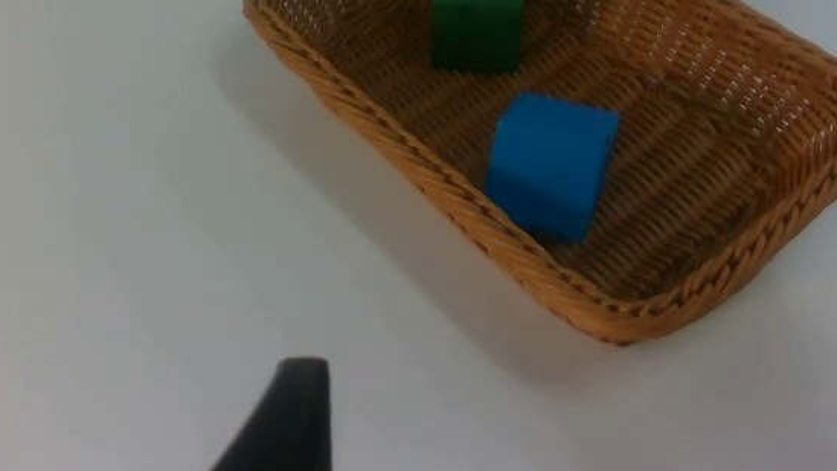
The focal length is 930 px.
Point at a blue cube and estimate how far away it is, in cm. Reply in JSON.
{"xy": [551, 153], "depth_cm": 42.1}
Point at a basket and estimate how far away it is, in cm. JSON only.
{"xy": [723, 168], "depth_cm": 48.5}
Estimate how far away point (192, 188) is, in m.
0.504
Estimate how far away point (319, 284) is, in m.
0.461
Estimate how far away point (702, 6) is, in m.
0.490
